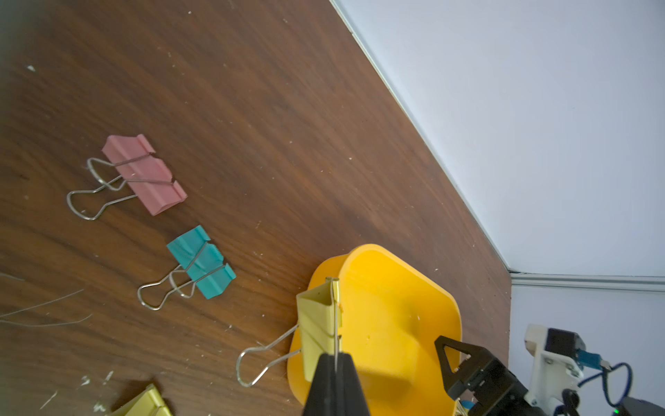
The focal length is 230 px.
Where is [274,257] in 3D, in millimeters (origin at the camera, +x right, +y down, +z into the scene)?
(-60, 32, 240)

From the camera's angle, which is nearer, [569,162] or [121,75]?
[121,75]

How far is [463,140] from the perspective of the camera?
1.449ft

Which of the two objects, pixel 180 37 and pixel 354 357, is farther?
pixel 354 357

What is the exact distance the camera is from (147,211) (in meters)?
0.179

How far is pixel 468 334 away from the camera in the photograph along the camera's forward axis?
508 mm

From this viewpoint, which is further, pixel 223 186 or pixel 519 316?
pixel 519 316

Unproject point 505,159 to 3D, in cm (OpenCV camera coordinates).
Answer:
(32.8, -11.3, 44.1)

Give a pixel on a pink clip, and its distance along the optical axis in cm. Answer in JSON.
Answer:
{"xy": [144, 174], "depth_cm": 17.2}

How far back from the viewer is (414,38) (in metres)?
0.346

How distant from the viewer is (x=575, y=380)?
0.251 m

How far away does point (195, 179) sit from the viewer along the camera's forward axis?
0.202 metres

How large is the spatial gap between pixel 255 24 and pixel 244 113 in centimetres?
10.4

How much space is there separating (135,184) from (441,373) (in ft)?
1.266

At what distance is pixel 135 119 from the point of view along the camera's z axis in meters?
0.181

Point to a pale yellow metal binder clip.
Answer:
[319,325]

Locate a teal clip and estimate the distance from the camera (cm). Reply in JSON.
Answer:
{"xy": [201, 262], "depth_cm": 19.1}

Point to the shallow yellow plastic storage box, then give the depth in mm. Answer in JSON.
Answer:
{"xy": [395, 288], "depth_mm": 321}

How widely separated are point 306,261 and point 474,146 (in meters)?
0.392

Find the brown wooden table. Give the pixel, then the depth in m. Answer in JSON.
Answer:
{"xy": [251, 108], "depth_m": 0.243}

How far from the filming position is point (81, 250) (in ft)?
0.507

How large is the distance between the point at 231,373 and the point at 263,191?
0.515 ft
